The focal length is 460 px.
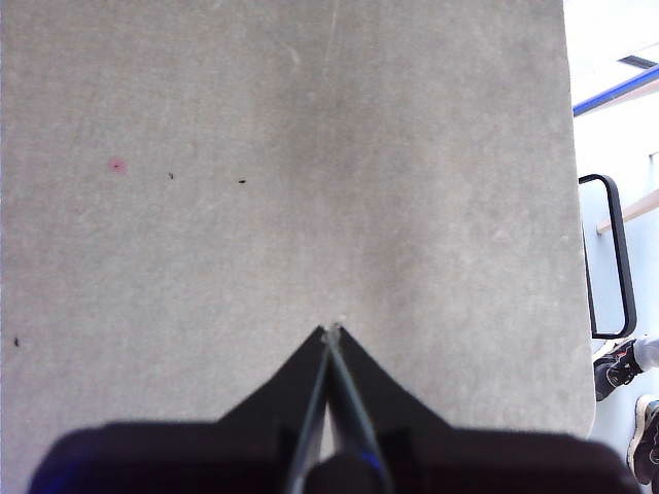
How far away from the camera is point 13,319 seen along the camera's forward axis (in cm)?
29.3

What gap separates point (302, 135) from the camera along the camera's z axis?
39.4cm

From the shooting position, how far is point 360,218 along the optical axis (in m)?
0.408

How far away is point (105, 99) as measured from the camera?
333 millimetres

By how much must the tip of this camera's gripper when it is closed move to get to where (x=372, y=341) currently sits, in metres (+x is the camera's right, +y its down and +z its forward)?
(0.029, 0.056, 0.263)

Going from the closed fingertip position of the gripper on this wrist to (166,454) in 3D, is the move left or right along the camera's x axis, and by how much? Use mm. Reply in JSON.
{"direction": "left", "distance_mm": 19}

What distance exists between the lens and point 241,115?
0.374 meters

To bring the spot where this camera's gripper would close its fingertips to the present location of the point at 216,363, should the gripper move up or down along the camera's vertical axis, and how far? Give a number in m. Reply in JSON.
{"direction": "down", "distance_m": 0.061}

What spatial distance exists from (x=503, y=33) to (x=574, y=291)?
0.294 metres

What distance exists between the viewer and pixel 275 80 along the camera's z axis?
0.391 m

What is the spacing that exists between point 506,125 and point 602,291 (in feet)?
3.241

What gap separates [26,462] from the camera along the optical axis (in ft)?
0.938

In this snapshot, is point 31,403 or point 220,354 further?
point 220,354

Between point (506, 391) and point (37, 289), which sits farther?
point (506, 391)

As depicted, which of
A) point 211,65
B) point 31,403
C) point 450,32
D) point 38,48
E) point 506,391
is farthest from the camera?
point 450,32

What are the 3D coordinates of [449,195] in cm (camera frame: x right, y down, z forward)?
(10.9, -5.0, 45.2)

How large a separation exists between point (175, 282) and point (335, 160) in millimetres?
168

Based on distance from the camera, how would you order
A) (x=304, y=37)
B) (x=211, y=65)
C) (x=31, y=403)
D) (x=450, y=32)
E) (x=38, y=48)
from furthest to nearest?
(x=450, y=32)
(x=304, y=37)
(x=211, y=65)
(x=38, y=48)
(x=31, y=403)

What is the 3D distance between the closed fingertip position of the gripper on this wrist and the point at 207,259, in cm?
23.6

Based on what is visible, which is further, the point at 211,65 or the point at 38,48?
the point at 211,65

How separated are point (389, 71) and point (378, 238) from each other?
16.2 centimetres

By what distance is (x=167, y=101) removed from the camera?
1.150 ft

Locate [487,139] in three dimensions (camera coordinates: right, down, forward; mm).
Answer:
(155, -111, 483)

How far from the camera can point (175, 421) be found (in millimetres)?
325

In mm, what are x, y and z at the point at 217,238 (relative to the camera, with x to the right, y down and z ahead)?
(-91, -6, 353)

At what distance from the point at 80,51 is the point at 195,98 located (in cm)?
8.1

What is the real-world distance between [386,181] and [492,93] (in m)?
0.174
